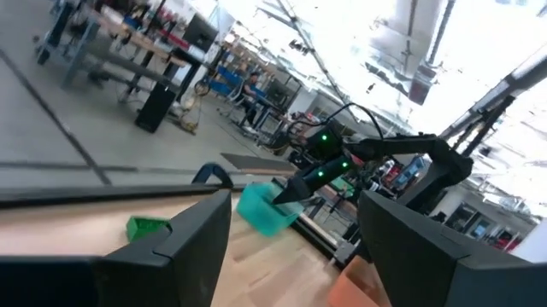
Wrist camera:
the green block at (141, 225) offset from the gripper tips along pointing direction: 23 cm
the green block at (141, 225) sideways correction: 20 cm to the left
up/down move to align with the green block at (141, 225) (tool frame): 17 cm down
